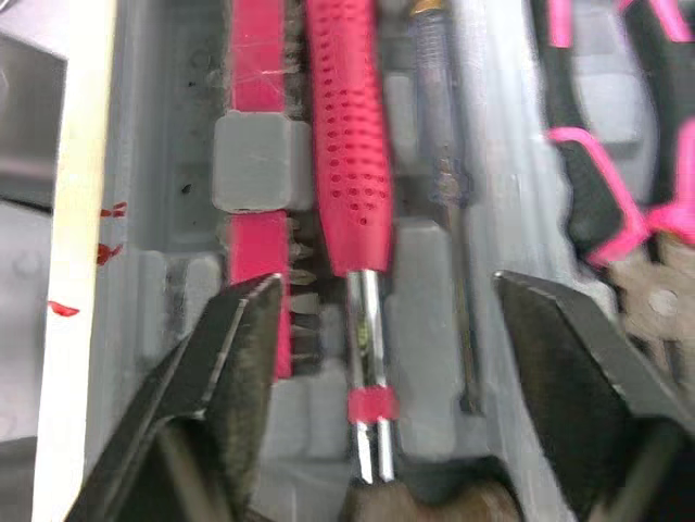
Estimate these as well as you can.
Prompt: How far does the surface at [427, 110] lie from the point of view of this shot? Tell me briefly.
Response: Its depth is about 5.4in.

Prompt: how far away is the pink hammer at [345, 163] from the camera in this shot
Tell me briefly.
Response: The camera is 4.9in from the pink hammer at [345, 163].

Prompt: Compute the depth of the surface at [276, 159] in camera coordinates. Tell me briefly.
Response: 4.9in.

Prompt: Estimate the distance from the camera to the surface at [446, 449]. Tell me briefly.
Response: That's 4.6in.

Prompt: I want to know how far the surface at [153, 175] is from the camera. Tell me briefly.
Response: Close to 5.1in.

